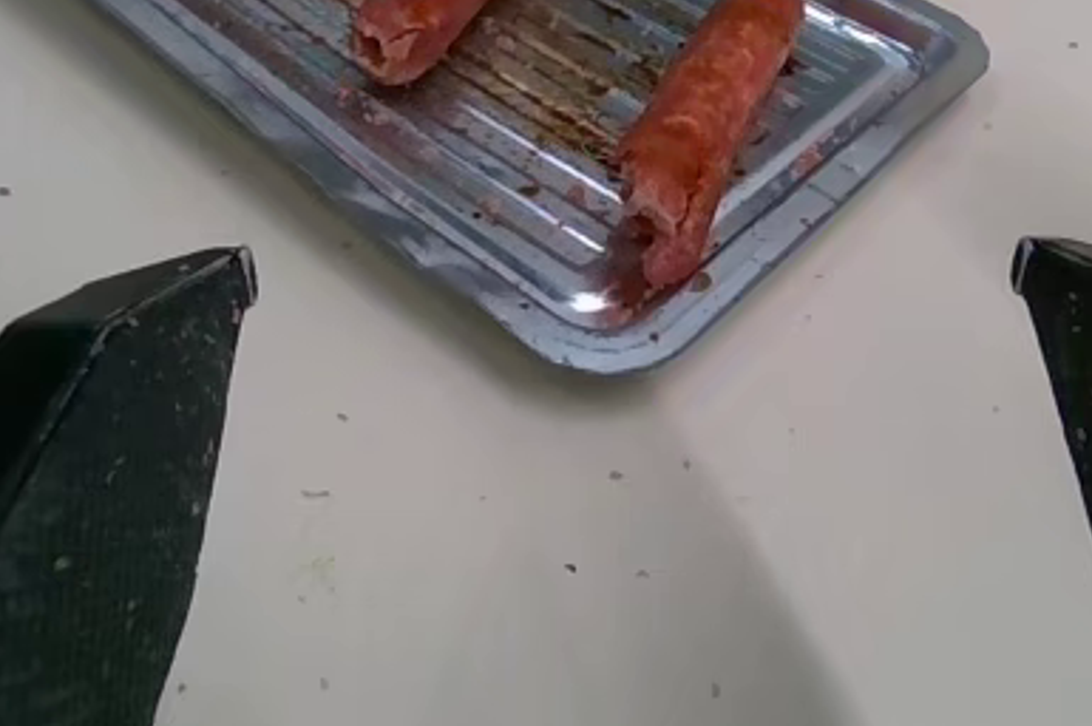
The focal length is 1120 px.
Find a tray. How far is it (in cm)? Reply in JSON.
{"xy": [863, 41], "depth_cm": 25.0}
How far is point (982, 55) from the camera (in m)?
0.247
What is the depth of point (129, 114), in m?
0.203
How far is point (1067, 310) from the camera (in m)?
0.094
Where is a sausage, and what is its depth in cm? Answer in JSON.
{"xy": [699, 126], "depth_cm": 18.5}
